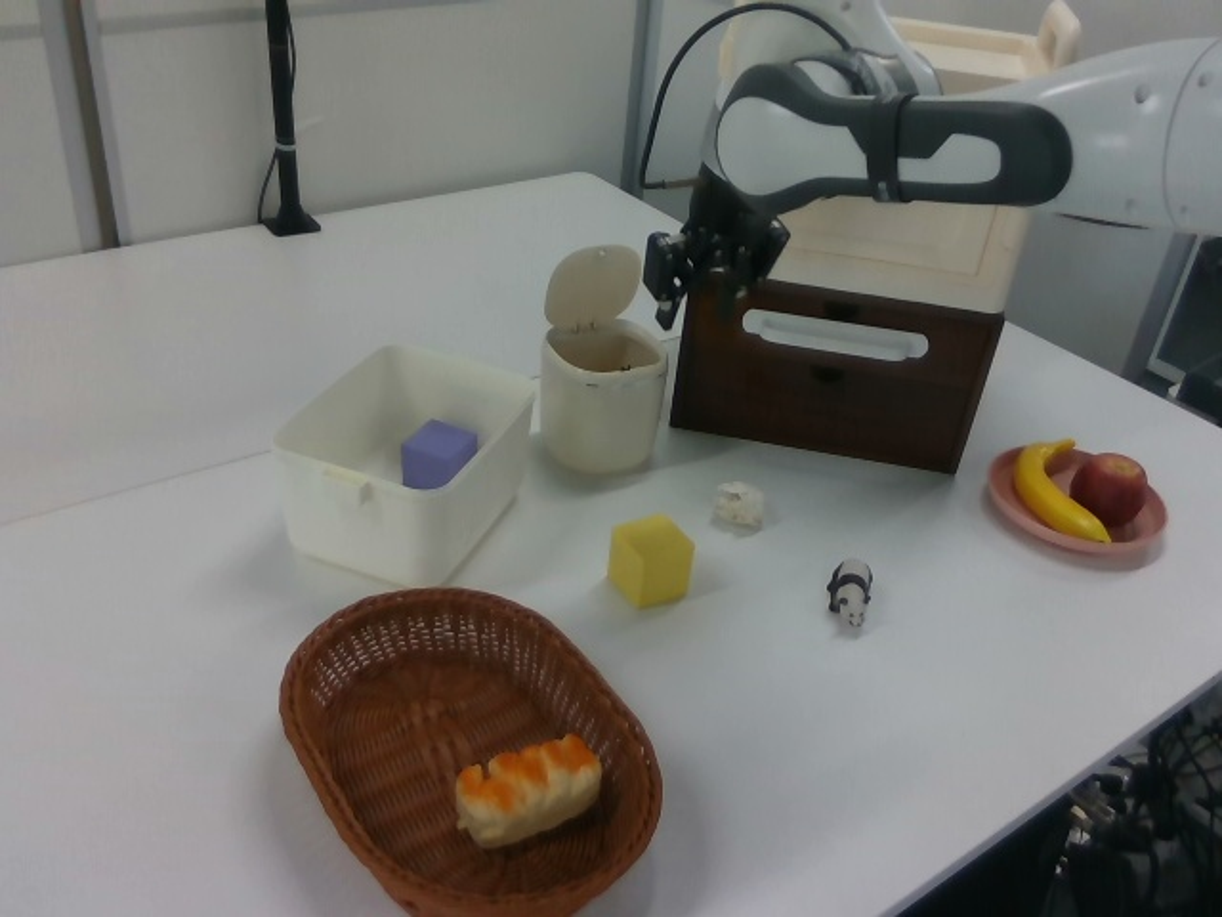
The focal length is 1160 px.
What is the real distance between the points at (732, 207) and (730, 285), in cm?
13.4
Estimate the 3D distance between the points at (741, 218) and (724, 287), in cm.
13.2
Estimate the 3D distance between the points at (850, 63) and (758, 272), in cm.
28.4
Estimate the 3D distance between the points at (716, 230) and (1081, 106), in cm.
37.3
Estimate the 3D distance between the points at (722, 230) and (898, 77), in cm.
21.2
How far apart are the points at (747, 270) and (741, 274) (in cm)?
0.6
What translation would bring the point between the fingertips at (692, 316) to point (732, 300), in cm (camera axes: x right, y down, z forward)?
3.7, -1.3, -0.9
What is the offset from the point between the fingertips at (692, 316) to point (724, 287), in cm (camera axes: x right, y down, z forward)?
3.0, -2.7, -0.6
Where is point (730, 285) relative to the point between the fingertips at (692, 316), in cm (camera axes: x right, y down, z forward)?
3.5, -2.7, -1.4
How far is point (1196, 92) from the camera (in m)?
0.631
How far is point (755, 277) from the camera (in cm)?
109.4
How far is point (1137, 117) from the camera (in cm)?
65.5
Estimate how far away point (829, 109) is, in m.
0.762
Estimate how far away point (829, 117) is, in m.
0.760
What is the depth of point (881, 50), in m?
0.835
